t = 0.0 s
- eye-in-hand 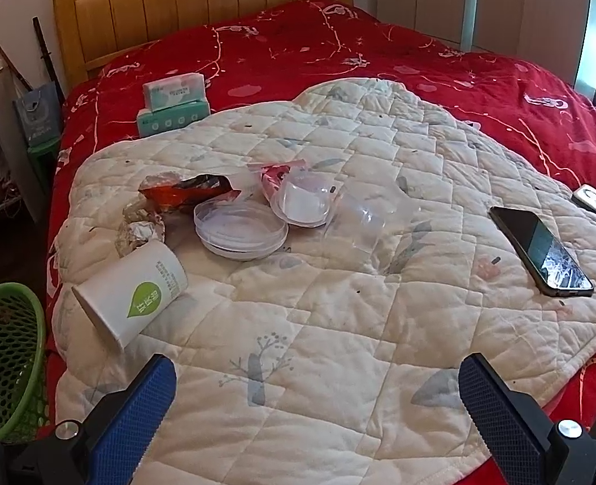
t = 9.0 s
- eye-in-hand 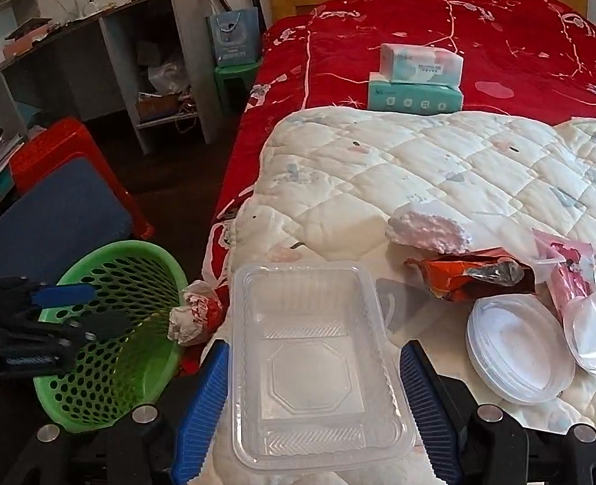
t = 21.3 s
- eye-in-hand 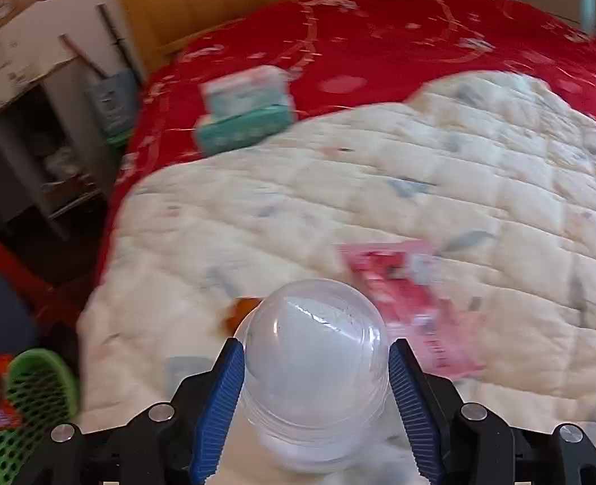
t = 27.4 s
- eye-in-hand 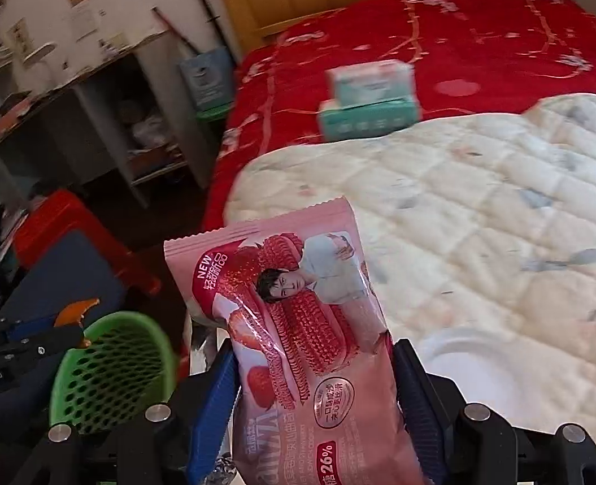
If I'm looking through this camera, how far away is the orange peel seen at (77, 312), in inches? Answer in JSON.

{"estimate_in": 8.9}

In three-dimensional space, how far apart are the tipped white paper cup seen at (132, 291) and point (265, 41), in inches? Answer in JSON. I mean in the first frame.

{"estimate_in": 58.6}

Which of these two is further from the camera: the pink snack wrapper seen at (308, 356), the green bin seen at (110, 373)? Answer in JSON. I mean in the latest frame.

{"estimate": "green bin"}

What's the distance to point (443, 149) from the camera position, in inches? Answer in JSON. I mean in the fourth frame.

{"estimate_in": 16.5}

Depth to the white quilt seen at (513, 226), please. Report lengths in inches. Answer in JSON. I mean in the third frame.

{"estimate_in": 11.0}

